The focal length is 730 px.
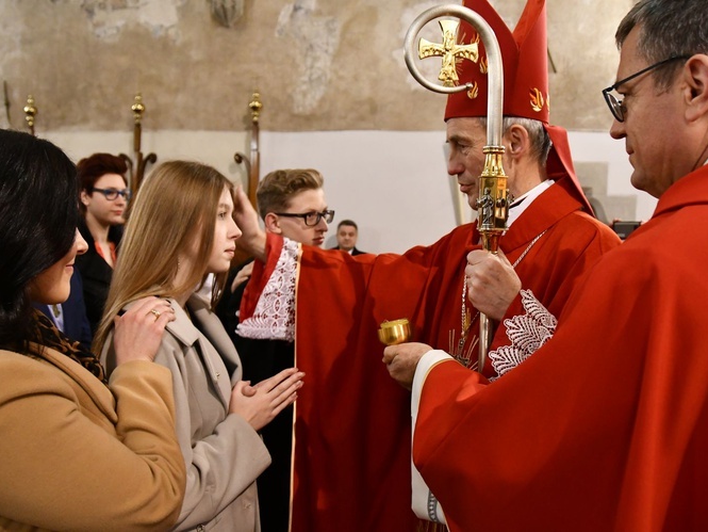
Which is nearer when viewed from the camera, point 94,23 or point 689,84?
point 689,84

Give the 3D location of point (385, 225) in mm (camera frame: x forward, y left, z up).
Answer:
(7313, -320, 405)

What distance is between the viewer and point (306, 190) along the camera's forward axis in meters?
3.49

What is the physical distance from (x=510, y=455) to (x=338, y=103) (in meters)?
6.56

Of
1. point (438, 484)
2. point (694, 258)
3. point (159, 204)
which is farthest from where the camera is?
point (159, 204)

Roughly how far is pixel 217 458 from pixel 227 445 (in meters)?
0.05

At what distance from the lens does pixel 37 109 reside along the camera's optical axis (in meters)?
7.68

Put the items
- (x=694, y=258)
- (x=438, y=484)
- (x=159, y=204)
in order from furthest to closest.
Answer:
1. (x=159, y=204)
2. (x=438, y=484)
3. (x=694, y=258)

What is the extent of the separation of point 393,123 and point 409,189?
0.69 meters

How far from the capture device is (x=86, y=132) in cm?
759

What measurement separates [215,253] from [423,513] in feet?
2.92

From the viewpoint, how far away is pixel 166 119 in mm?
7505

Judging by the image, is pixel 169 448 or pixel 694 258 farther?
pixel 169 448

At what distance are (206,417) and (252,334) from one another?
56 cm

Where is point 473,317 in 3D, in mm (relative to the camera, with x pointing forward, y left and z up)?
(2070, -339, -145)

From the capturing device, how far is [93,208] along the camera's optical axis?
3.86 meters

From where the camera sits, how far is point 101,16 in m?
7.62

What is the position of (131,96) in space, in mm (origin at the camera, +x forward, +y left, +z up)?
(7564, 2294, 1746)

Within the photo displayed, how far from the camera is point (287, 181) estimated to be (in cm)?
350

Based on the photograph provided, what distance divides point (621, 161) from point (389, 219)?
2313 millimetres

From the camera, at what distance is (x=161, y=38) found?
7525mm

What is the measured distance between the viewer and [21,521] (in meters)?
1.11

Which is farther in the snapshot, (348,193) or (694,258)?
(348,193)
